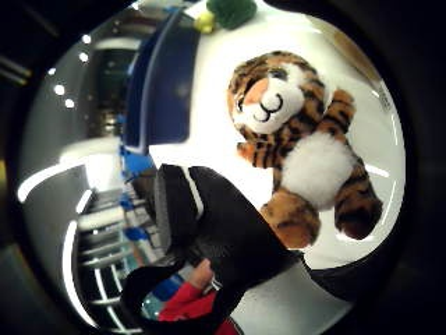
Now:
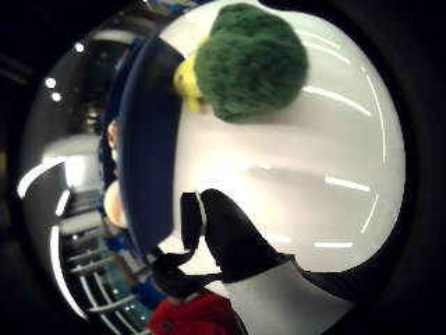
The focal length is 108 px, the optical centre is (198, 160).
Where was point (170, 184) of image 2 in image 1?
[188, 78]
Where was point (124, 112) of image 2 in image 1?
moved
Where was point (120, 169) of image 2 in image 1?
moved
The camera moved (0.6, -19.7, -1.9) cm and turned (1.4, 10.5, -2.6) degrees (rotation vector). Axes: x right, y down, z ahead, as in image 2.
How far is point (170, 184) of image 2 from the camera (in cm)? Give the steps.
Match in image 1: (188, 78)
Lens distortion: too large to triangulate
Estimated depth: about 19.1 cm
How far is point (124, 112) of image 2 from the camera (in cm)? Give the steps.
Match in image 1: it moved, so can't triangulate
Estimated depth: about 9.2 cm
